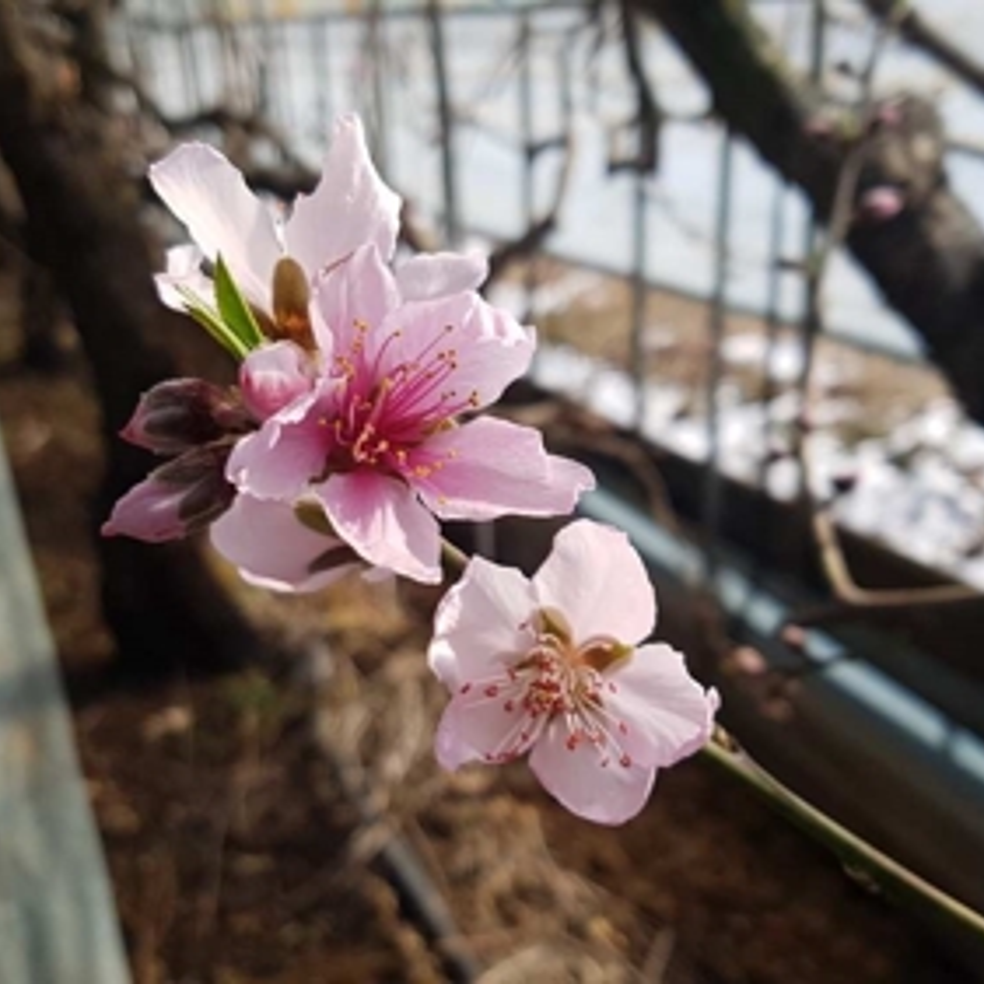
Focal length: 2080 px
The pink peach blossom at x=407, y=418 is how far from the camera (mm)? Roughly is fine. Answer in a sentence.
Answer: The distance between the lens and the pink peach blossom at x=407, y=418 is 250 mm.
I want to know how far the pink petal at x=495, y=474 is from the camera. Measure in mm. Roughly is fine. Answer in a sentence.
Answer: From where the picture was taken, the pink petal at x=495, y=474 is about 242 mm away.
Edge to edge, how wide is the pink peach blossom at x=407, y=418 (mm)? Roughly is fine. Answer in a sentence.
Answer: The breadth of the pink peach blossom at x=407, y=418 is about 40 mm.
